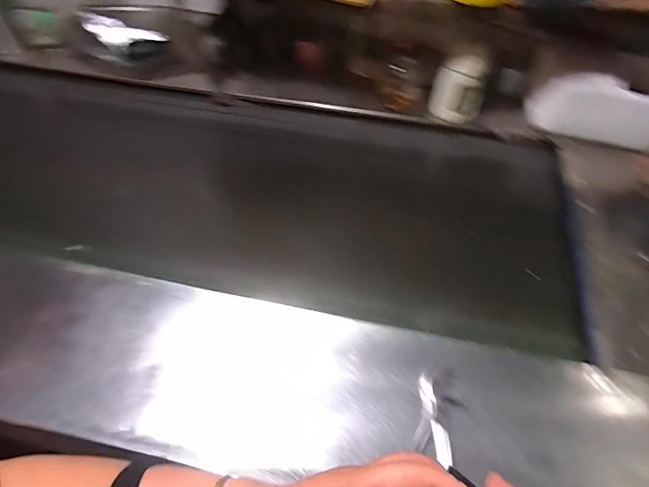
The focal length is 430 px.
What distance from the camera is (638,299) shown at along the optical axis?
2.097ft

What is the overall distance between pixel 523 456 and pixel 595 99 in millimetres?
665

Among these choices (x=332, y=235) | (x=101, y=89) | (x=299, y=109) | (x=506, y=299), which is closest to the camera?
(x=506, y=299)

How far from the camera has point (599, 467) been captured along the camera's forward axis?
500mm

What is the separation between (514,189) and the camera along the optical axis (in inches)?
31.90

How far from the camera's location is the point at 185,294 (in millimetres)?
628

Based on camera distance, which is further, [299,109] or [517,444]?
[299,109]

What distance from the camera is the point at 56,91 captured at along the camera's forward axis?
0.995m

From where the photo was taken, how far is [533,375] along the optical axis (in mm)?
553

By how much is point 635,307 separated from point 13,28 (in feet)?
4.563

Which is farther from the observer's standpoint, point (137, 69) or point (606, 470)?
point (137, 69)

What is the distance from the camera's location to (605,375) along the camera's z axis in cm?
56.9

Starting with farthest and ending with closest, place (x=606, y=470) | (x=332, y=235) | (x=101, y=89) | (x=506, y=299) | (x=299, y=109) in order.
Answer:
(x=101, y=89) > (x=299, y=109) > (x=332, y=235) > (x=506, y=299) > (x=606, y=470)

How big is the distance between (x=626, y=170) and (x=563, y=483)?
2.025ft

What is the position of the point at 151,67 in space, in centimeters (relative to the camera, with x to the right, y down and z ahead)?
(-39.7, -40.4, 99.2)

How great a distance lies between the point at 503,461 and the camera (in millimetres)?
503

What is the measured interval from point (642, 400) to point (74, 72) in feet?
4.028

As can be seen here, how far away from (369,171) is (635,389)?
0.514 meters

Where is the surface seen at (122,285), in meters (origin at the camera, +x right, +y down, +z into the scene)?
(-0.297, 0.062, 0.633)

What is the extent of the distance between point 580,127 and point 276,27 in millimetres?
665

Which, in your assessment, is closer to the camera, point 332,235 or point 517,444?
point 517,444

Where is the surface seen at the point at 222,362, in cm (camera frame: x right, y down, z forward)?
(-13.9, 16.2, 58.6)

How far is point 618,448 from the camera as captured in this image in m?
0.510
